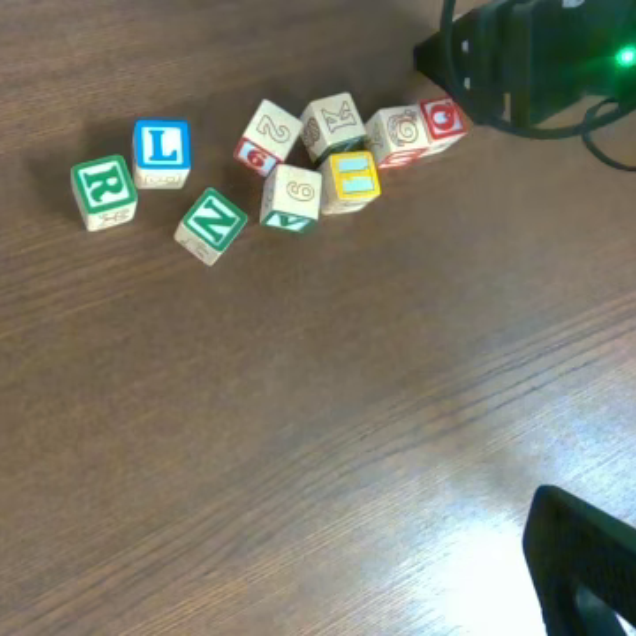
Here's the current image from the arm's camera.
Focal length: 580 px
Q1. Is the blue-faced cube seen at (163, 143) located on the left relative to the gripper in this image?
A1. Yes

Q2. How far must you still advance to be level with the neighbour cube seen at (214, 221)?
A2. 25.4 cm

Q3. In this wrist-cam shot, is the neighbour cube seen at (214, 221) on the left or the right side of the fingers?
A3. Left

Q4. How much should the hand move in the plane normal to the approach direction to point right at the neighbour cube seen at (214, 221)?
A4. Left by 2.0 cm; down by 2.4 cm

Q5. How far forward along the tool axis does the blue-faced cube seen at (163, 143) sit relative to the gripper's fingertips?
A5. 27.3 cm

